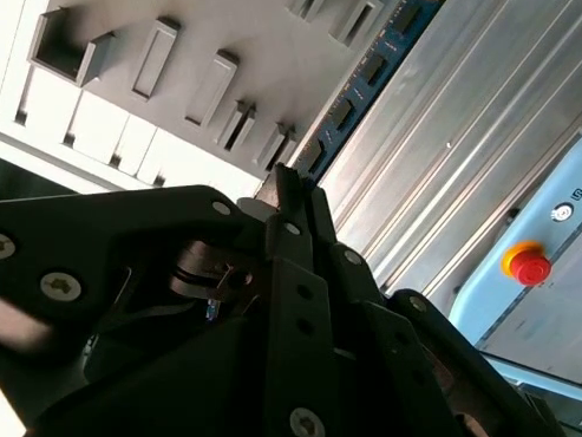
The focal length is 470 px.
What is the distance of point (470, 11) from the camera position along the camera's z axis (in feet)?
1.137

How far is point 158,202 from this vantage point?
0.106m

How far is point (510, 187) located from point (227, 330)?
39.2 cm

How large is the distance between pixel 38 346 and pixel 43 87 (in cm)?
34.4

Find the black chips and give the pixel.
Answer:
[370,66]

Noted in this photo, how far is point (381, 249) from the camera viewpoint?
1.450 feet

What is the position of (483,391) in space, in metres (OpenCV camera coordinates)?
(0.042, 0.038, 0.103)

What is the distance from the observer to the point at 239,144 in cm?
35.6

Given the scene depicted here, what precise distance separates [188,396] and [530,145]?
40.4cm

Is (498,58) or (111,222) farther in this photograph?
(498,58)

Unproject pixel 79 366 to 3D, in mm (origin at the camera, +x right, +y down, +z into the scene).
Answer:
(-35, 24, 73)

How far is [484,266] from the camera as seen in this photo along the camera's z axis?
41.2 centimetres

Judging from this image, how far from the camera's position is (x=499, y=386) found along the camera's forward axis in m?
0.105

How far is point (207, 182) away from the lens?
1.306 feet

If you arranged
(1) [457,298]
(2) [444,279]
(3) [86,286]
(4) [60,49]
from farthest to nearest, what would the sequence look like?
(2) [444,279] > (1) [457,298] > (4) [60,49] > (3) [86,286]

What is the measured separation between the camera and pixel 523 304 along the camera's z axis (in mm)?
437

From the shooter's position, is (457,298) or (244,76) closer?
(244,76)

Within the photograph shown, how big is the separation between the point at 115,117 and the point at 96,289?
1.062 feet
